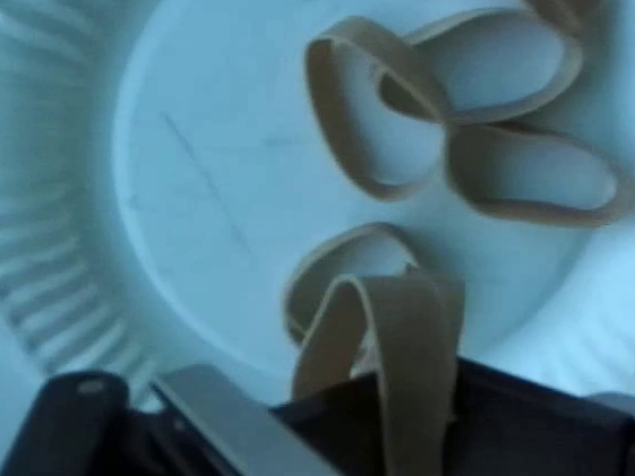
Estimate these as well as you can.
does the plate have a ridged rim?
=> Yes, its rim is ridged all the way along the visible edge.
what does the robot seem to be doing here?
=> It seems to be picking up or placing tan rubber-band-like loops at a paper plate.
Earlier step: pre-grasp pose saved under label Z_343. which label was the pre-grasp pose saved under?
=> The pre-grasp pose was saved under Z_343.
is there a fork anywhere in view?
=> No, there's no fork in view.
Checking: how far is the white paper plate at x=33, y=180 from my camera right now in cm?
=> 23
